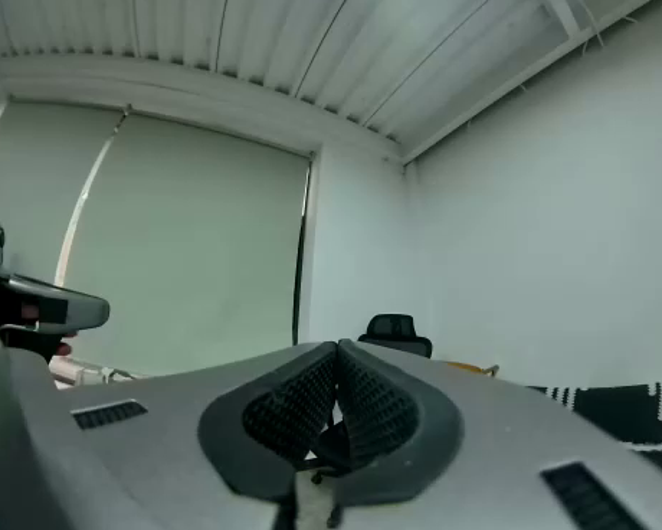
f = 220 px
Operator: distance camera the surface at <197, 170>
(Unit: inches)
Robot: 60.9
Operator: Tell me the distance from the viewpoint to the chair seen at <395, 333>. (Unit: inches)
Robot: 62.9
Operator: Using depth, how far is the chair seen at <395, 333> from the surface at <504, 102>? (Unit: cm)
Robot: 229.7
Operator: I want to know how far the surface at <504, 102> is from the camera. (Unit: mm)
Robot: 1343
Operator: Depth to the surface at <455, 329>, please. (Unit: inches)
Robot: 71.0
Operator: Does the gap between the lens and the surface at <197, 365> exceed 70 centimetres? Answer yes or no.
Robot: yes
